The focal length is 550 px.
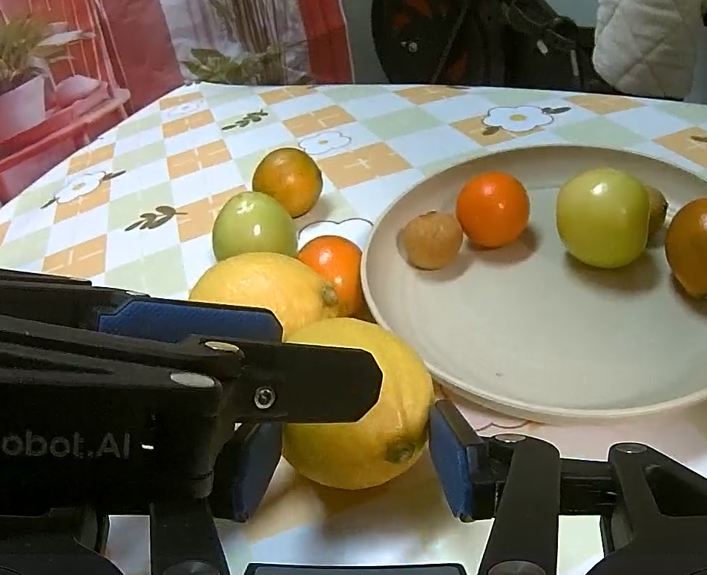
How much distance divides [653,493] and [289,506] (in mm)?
141

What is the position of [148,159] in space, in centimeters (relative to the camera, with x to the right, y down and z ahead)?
(-19.4, -12.1, 49.1)

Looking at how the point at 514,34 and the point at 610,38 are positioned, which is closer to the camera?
the point at 610,38

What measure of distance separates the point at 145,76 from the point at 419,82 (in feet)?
2.42

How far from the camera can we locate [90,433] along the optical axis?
0.07m

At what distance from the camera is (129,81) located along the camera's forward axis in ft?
3.10

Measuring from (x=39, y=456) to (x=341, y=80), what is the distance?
1.24 metres

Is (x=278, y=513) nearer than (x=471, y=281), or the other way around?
(x=278, y=513)

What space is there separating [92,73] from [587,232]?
0.96m

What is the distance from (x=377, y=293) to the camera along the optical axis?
243mm

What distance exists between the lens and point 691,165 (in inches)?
12.57

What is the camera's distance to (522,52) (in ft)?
3.69

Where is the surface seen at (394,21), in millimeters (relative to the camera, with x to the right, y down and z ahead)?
(106, -702, 1343)

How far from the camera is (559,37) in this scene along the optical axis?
806mm

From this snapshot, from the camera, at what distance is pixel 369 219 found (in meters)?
0.33

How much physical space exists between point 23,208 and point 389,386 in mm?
470

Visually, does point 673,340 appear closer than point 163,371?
No

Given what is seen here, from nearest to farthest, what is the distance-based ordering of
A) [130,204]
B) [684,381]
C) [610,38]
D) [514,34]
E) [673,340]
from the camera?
[684,381], [673,340], [130,204], [610,38], [514,34]

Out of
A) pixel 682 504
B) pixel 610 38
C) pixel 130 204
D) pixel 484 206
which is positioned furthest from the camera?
pixel 610 38

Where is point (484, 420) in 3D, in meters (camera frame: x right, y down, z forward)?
(0.050, 0.051, 0.204)

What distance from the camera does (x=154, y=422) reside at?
77mm

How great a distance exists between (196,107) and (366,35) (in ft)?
3.62

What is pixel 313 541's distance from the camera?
17.5 centimetres
